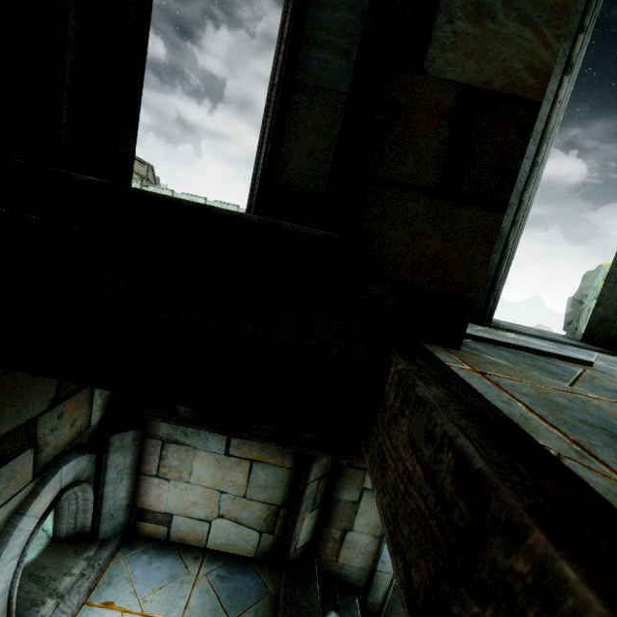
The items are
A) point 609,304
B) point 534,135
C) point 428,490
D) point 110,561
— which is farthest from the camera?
point 110,561

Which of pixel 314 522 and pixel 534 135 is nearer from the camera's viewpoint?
pixel 534 135

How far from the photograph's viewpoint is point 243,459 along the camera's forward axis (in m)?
3.30

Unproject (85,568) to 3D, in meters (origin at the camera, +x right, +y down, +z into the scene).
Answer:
(-2.10, 2.45, 2.92)

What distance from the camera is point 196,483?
3.36 m

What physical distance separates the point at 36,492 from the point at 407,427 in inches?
113

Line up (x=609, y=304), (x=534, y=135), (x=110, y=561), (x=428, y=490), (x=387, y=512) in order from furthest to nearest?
(x=110, y=561), (x=609, y=304), (x=534, y=135), (x=387, y=512), (x=428, y=490)

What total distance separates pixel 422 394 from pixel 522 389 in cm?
38

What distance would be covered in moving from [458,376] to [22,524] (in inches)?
122

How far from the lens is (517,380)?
1164mm

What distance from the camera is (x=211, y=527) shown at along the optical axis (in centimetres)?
346

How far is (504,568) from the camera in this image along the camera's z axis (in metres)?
0.53

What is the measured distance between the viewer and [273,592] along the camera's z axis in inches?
127

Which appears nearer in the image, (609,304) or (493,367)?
(493,367)

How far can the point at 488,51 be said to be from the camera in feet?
4.05

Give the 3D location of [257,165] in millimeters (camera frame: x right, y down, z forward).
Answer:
(-231, -647, 1407)

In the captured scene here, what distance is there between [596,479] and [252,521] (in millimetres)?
3697

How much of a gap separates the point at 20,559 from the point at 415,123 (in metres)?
3.78

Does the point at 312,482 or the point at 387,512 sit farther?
the point at 312,482

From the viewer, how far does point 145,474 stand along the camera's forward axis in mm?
3349

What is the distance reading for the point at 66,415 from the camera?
2508mm

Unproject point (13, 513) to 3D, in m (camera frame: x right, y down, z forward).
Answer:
(-2.08, 1.45, 2.18)

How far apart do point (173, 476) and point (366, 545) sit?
8.06 feet
